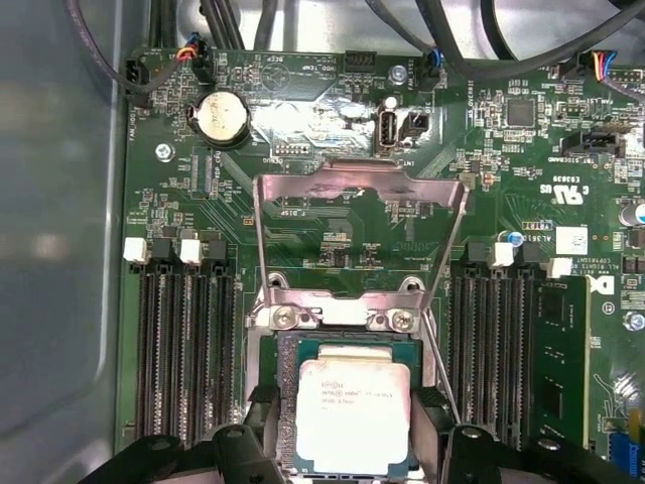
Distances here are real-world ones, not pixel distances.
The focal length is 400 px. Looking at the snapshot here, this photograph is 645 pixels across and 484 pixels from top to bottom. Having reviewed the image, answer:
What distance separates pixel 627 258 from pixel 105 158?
217 mm

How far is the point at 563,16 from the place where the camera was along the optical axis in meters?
0.18

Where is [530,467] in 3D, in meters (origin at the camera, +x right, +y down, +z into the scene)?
(0.049, 0.051, 0.092)

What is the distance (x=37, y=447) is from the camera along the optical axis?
4.77 inches

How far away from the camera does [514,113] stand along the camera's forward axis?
0.17m

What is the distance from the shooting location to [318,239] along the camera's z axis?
0.541 ft

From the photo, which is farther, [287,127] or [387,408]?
[287,127]

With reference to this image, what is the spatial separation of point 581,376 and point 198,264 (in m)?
0.14

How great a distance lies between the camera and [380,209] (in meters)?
0.17

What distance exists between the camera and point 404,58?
0.551 ft

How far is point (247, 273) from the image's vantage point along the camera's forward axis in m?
0.16

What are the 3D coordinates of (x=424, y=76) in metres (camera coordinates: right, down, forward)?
(0.041, -0.068, 0.159)

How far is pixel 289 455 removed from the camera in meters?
0.16

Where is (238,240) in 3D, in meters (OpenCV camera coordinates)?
(-0.035, -0.003, 0.164)

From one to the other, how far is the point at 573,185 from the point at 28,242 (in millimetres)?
201

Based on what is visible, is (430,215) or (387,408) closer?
(387,408)

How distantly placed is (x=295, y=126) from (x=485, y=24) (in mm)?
96

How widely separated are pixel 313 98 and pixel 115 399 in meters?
0.15

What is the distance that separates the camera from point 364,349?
157 mm

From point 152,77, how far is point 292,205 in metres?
0.08
